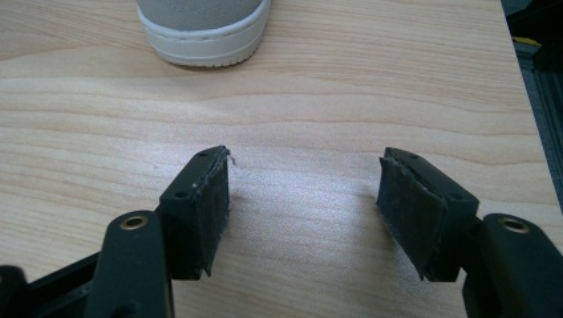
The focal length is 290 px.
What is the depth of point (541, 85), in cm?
88.8
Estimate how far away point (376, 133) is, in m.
0.12
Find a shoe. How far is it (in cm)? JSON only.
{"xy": [203, 32], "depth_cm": 12.0}
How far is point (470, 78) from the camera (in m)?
0.14
